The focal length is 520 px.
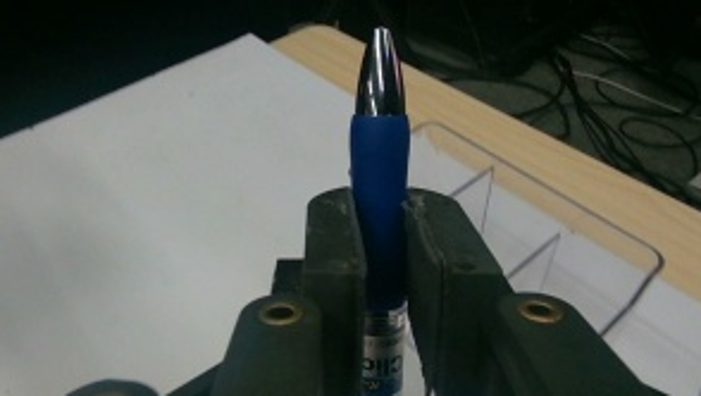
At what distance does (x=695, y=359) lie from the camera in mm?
277

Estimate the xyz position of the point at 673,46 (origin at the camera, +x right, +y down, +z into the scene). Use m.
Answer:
(0.865, -0.406, 1.415)

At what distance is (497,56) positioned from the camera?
5.303ft

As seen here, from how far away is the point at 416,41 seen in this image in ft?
6.015

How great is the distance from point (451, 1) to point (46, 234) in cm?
154.0

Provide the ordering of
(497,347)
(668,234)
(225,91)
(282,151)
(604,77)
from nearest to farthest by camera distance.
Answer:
1. (497,347)
2. (668,234)
3. (282,151)
4. (225,91)
5. (604,77)

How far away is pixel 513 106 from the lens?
1543mm

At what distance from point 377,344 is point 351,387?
0.020m

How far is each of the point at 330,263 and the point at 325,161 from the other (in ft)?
1.114

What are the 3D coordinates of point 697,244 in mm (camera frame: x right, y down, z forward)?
(235, 32, 358)

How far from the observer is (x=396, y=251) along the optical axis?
9.4 centimetres

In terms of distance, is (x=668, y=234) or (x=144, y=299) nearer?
(x=144, y=299)

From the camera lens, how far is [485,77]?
5.447ft

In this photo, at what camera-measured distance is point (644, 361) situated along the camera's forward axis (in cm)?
27.7

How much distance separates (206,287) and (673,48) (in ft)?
5.007

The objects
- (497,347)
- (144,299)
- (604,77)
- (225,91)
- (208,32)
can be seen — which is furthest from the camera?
(604,77)

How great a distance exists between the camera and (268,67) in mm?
520

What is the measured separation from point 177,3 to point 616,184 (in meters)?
1.146

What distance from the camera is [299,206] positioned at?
1.235 feet

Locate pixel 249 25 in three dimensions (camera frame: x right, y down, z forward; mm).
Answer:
(-291, -495, 1477)

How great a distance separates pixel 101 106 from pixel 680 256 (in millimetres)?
491

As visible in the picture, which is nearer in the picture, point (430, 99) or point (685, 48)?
point (430, 99)

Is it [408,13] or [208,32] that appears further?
[408,13]
